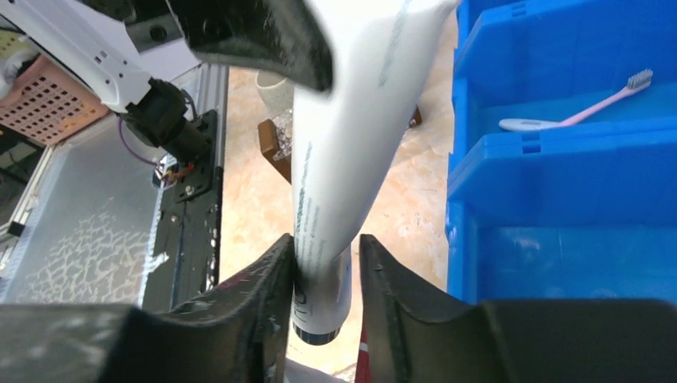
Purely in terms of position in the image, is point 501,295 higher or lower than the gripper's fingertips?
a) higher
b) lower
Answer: b) lower
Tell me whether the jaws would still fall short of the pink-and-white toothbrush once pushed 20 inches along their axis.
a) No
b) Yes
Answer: a) No
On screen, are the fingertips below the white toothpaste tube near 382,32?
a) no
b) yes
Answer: b) yes
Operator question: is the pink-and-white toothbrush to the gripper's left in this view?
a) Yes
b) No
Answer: b) No
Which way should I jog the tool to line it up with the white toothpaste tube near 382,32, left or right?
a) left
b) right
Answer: b) right
